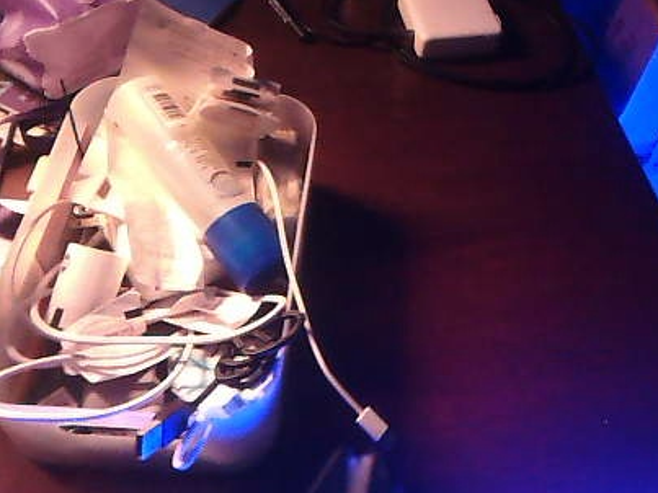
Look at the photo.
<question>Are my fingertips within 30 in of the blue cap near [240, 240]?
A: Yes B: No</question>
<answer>A</answer>
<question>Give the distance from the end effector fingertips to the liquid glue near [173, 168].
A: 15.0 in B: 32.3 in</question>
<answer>A</answer>
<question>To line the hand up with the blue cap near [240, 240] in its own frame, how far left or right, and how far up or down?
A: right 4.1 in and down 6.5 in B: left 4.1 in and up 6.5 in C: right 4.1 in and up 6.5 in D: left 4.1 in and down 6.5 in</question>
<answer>D</answer>
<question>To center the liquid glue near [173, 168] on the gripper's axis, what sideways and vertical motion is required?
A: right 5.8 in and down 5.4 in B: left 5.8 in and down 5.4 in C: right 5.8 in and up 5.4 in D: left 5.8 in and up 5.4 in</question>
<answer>B</answer>
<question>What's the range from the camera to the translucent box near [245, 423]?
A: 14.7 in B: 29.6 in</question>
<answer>A</answer>
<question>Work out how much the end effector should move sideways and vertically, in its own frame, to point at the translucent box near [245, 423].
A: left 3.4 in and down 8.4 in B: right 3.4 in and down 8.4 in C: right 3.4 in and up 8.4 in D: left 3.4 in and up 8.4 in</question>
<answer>A</answer>
